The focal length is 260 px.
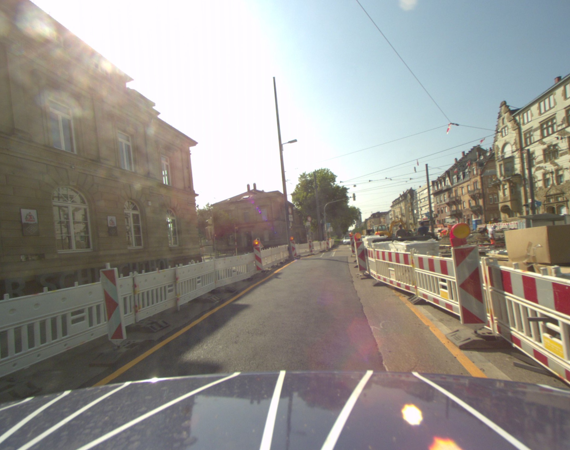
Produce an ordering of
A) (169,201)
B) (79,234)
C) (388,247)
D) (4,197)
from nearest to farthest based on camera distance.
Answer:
(388,247), (4,197), (79,234), (169,201)

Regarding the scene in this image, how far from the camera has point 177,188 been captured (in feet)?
63.9

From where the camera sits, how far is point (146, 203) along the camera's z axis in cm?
1519

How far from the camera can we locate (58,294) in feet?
31.3

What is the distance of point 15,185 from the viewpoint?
9.16m

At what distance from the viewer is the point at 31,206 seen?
953cm

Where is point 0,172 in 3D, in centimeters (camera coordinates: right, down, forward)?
(-968, -178, 882)

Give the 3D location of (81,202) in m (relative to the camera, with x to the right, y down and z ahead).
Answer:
(-9.45, -1.04, 11.94)

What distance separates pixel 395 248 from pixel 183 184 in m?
18.1

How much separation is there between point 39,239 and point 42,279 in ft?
5.33

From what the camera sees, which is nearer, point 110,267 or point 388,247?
point 388,247

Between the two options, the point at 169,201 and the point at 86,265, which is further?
the point at 169,201

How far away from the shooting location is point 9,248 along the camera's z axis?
8672 mm

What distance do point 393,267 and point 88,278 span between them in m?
11.9

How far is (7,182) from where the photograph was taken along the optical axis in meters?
8.97

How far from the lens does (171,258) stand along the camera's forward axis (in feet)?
57.4

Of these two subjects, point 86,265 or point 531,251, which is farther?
point 86,265

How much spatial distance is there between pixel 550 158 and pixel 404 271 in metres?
48.2

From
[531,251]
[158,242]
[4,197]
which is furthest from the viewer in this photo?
[158,242]

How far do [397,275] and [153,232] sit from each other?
46.6 ft

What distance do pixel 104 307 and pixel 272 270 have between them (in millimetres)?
10281

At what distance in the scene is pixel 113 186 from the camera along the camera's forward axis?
43.2 feet

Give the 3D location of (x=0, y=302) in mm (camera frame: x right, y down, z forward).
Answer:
(-9266, 2525, 8145)
